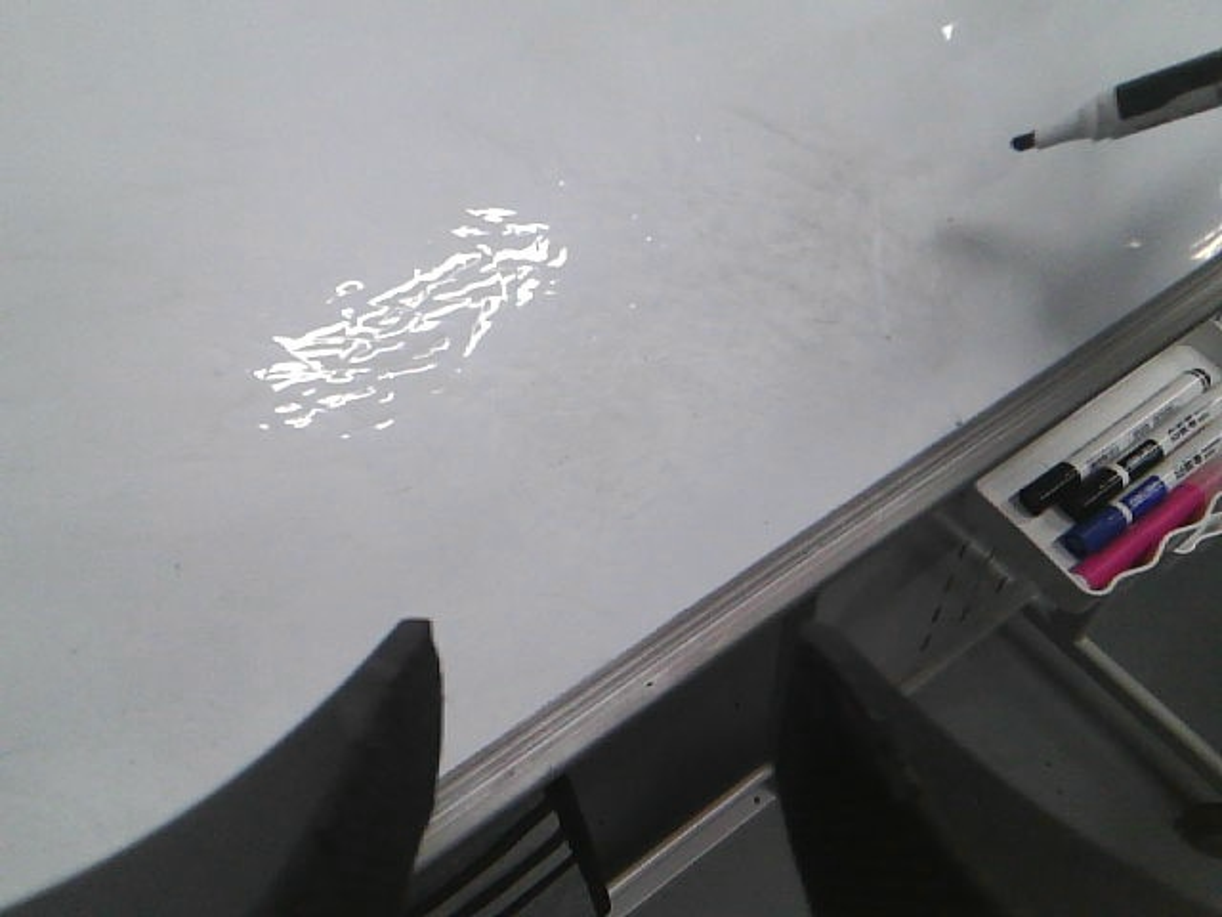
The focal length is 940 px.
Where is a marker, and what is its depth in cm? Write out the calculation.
Position in the image: (1180, 90)
Opposite edges: (1112, 88), (1128, 133)
Apparent span = sqrt((1128 - 1112)**2 + (133 - 88)**2) = 48 px
Real span ~ 1.3 cm
Distance = focal length * real span / apparent span = 940 * 1.3 / 48 = 25.5 cm
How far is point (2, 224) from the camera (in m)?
0.219
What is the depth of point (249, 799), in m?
0.073
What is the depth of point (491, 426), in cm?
27.3
